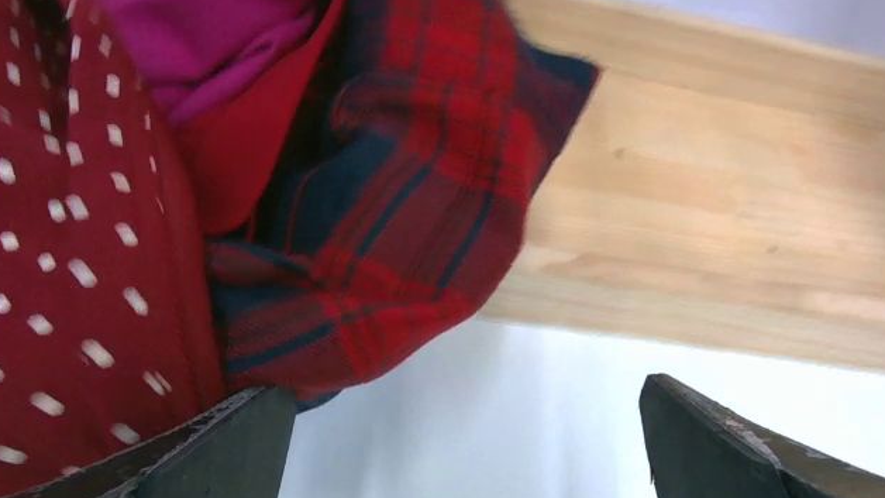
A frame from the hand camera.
Query: Once the photo is flipped left to right, which side of the frame holds the magenta cloth at pixel (219, 30), left or right? Format: JSON
Result: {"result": "right"}
Query: If someone accidentally deleted half the image and the part of the magenta cloth at pixel (219, 30) survived, which half went, right or left? Format: JSON
Result: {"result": "right"}
